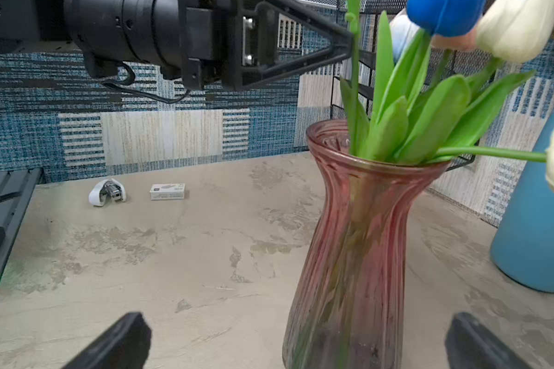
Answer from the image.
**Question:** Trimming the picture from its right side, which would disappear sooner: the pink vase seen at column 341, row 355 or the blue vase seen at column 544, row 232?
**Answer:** the blue vase

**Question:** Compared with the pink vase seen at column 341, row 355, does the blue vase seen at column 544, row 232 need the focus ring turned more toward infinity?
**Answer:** yes

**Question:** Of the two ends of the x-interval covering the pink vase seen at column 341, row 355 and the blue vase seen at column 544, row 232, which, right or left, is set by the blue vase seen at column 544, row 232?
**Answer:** right

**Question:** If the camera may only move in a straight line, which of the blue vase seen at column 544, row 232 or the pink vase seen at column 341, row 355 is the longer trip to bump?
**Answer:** the blue vase

